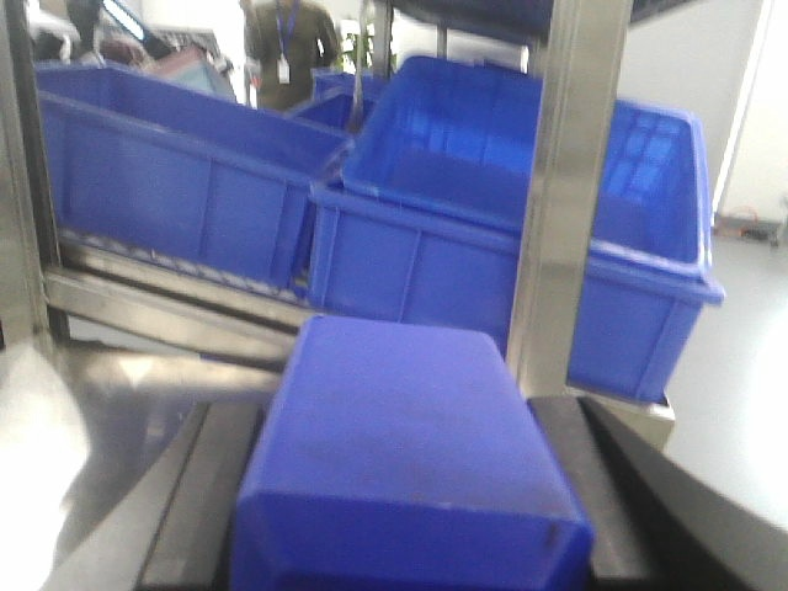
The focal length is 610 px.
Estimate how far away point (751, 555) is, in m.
0.067
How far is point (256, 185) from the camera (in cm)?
78.1
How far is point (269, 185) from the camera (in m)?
0.779
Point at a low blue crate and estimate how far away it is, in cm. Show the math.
Pixel: (403, 473)
Edge pixels: (254, 454), (552, 454)
Span in pixels = 552 − 254 = 298 px
Physical span ≈ 4.0 cm
Distance from the camera = focal length × physical span ÷ span in pixels = 610 × 4.0 ÷ 298 = 8.2 cm
